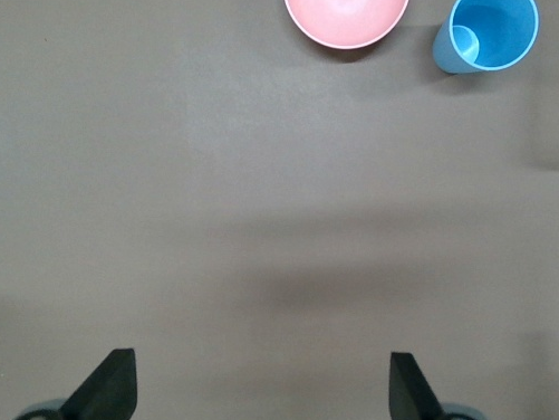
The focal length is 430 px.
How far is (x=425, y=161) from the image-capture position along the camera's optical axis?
515 mm

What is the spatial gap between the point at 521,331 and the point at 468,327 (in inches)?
2.69

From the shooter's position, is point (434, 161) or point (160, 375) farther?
point (160, 375)

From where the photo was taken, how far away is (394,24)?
1.461ft

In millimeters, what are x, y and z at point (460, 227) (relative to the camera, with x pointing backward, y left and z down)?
(-524, -223, 21)

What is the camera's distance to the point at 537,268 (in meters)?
0.52

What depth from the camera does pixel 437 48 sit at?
46.5 centimetres

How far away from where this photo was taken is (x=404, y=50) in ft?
1.63

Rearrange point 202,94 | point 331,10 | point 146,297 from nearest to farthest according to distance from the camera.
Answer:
point 331,10, point 202,94, point 146,297

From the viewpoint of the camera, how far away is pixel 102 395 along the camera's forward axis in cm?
12.5

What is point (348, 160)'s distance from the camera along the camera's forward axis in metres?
0.52

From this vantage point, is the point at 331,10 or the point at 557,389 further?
the point at 557,389

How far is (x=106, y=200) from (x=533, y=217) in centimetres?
53.1

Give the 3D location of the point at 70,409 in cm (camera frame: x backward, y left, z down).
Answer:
(-11.7, 5.5, 5.3)

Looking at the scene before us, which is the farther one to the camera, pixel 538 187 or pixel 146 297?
pixel 146 297

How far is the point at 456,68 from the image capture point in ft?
1.48

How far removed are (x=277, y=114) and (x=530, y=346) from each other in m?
0.44

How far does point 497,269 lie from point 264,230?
29.4 centimetres

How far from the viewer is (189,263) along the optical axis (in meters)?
0.55

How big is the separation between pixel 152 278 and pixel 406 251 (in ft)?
1.06

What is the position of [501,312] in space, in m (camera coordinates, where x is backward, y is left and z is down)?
(-0.536, -0.281, 0.130)

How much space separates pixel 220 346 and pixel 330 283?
0.17m

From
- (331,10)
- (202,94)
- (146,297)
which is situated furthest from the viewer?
(146,297)
